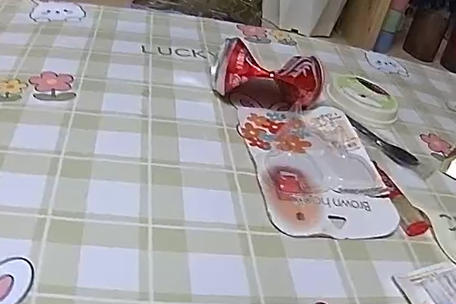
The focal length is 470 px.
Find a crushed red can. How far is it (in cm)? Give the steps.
Position in the image: (240, 78)
Opposite edges: (214, 65), (322, 91)
Apparent size = sqrt((322 - 214)^2 + (91 - 65)^2) = 111 px
True size: about 10.4 cm
Depth = focal length * true size / apparent size = 470 * 10.4 / 111 = 44.0 cm
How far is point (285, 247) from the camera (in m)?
0.31
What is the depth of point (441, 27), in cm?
75.6
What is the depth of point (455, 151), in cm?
44.3
